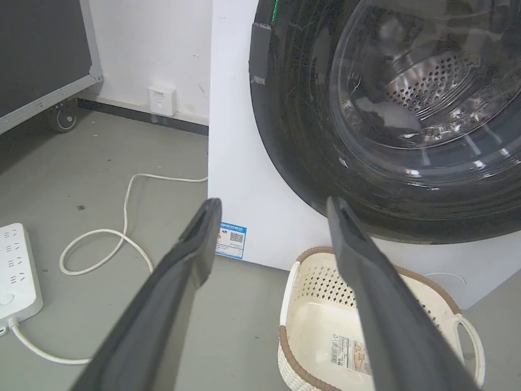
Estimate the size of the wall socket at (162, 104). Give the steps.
Real size ~ 11.0 cm
Edge pixels: (162, 85), (162, 115)
Size in the image = 115 - 85 = 30 px
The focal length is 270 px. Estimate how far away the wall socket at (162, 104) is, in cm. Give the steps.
Distance from the camera = focal length * real size / size in the image = 270 * 11.0 / 30 = 99.0 cm
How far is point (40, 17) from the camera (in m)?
0.676
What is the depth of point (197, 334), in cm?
49.5
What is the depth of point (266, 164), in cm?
42.8
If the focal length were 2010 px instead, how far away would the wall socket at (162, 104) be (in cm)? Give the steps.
Distance from the camera = focal length * real size / size in the image = 2010 * 11.0 / 30 = 737.0 cm
